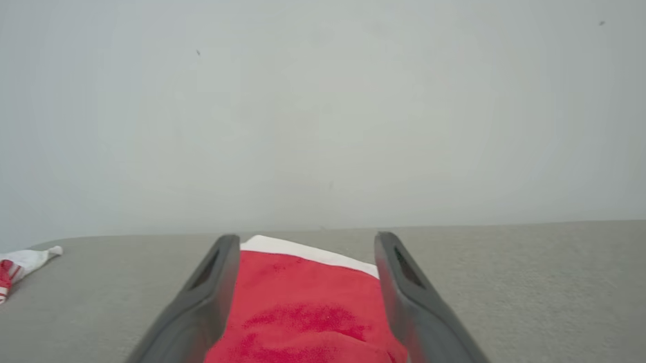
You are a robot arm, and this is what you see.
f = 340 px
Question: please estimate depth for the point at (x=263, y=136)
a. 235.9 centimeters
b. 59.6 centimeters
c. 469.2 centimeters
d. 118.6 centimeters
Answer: b. 59.6 centimeters

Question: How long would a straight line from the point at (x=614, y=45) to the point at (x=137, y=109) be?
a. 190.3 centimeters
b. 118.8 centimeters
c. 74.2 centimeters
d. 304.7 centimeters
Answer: c. 74.2 centimeters

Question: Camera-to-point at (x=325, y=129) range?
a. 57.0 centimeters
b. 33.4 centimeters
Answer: a. 57.0 centimeters

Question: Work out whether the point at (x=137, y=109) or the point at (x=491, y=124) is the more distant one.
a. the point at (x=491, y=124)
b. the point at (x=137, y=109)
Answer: b. the point at (x=137, y=109)

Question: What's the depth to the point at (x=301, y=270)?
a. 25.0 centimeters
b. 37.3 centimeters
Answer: a. 25.0 centimeters

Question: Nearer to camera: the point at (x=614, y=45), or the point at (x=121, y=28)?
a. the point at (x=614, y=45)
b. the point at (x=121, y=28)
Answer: a. the point at (x=614, y=45)

